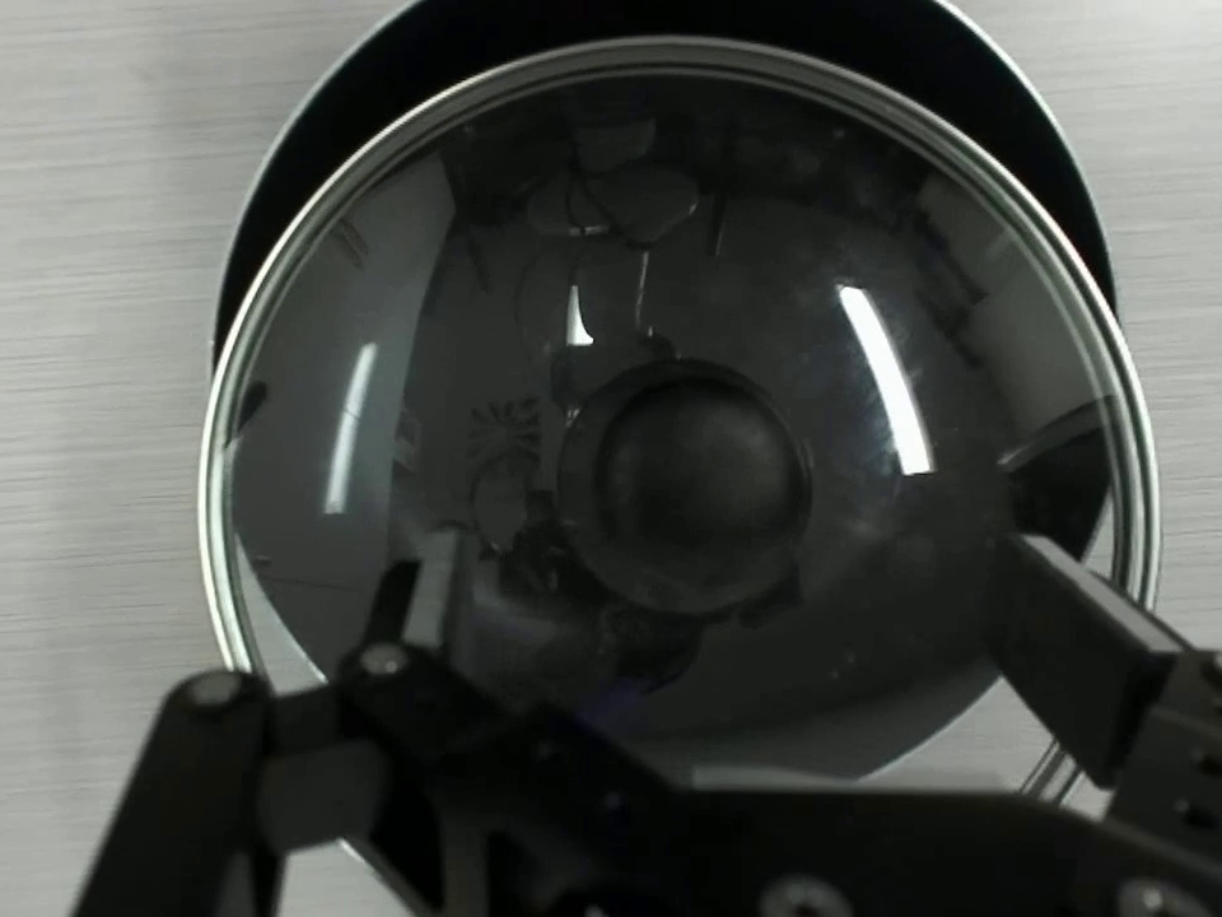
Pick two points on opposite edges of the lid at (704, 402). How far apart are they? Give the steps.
True size ≈ 23.8 cm
Endpoints: (250, 297), (1152, 507)
Size in the image = √((1152 − 250)² + (507 − 297)²) = 926 px
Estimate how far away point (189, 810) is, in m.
0.09
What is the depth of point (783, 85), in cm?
24.0
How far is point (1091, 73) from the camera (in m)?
0.33
